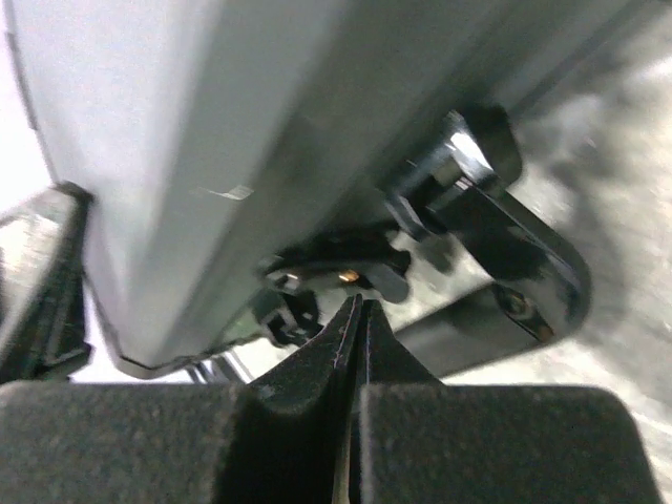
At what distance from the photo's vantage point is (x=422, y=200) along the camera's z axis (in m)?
0.116

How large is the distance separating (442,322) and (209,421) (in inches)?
4.99

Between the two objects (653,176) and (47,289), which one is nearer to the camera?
(653,176)

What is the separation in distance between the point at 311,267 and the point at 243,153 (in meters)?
0.066

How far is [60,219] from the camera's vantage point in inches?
7.08

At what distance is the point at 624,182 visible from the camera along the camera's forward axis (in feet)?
0.371

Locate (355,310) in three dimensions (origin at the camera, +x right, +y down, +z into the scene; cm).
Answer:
(0.6, 1.6, 12.7)

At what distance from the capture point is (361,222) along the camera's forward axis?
144 mm

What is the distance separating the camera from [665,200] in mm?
106

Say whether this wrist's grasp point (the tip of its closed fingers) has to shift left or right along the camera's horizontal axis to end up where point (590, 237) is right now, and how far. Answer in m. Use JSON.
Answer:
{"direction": "right", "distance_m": 0.064}

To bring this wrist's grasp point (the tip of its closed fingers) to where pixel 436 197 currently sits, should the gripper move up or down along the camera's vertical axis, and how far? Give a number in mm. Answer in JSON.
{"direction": "up", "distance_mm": 32}

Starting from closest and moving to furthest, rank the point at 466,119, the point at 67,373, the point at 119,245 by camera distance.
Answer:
1. the point at 466,119
2. the point at 119,245
3. the point at 67,373

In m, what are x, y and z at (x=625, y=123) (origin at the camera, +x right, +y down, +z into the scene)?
(0.074, -0.033, 0.110)

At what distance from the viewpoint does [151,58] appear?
8.8cm

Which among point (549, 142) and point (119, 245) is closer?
point (549, 142)

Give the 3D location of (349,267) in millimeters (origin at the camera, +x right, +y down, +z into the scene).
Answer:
(5, 5, 152)

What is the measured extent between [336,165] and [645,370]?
0.340ft

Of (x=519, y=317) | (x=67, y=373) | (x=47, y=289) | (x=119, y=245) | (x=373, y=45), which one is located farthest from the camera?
(x=67, y=373)

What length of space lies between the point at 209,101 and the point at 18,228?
0.149 meters

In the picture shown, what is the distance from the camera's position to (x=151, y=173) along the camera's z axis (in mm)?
104

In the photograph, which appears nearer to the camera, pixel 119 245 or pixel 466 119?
pixel 466 119

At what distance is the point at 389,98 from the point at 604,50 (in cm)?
7.2

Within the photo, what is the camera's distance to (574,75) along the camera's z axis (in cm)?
11.7

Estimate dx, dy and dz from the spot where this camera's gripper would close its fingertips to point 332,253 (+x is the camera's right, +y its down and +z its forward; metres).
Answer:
(-0.010, -0.017, -0.002)

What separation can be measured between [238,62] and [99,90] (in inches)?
3.39

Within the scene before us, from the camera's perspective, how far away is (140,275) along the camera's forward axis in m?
0.143

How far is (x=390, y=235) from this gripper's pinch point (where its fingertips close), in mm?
30
